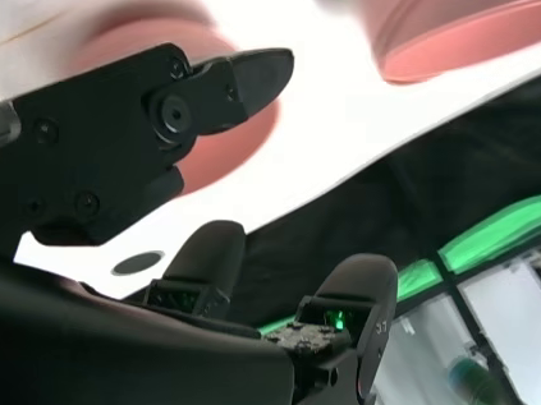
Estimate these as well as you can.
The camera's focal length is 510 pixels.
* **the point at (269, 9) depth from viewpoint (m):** 0.299
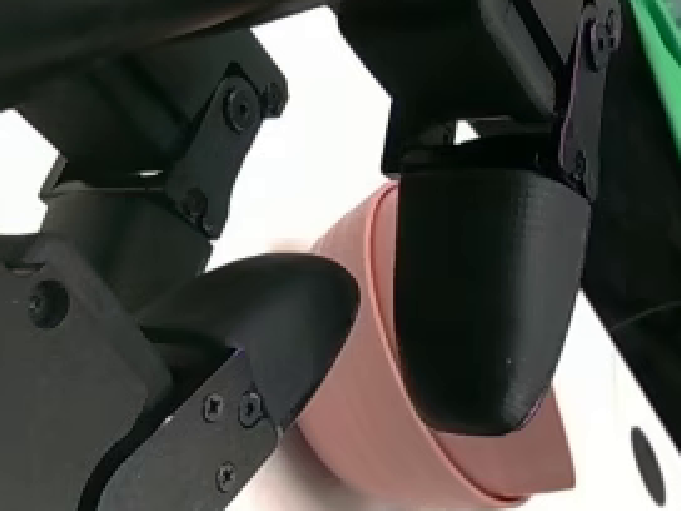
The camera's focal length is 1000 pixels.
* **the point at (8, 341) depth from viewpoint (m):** 0.089
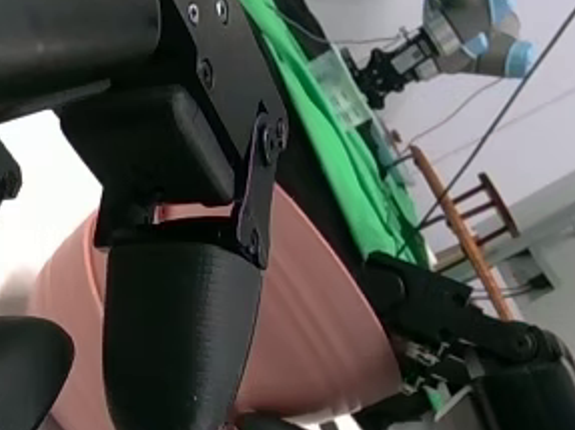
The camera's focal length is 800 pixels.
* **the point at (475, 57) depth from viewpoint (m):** 1.632
